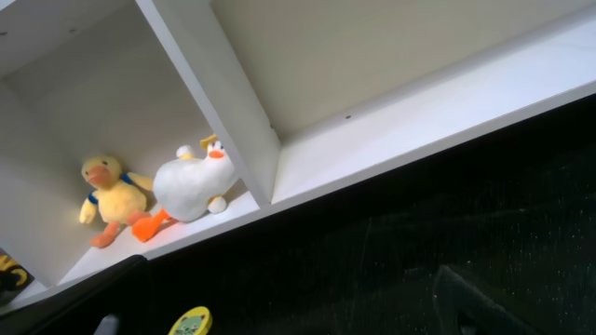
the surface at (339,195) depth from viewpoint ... 44.7 centimetres
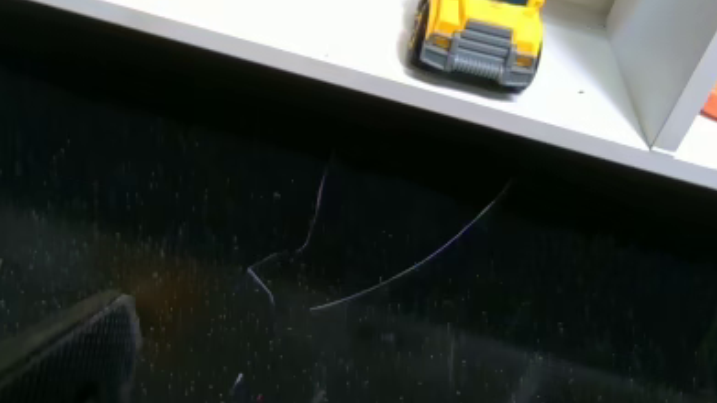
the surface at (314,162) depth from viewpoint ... 38.6 centimetres
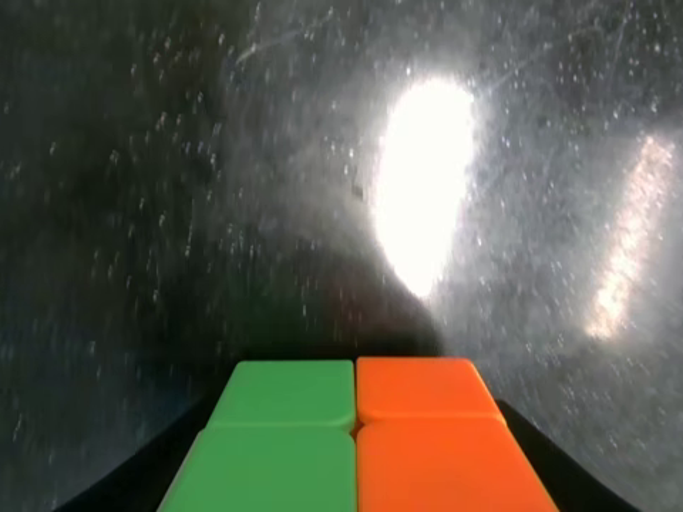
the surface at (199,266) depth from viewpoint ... 10.0 centimetres
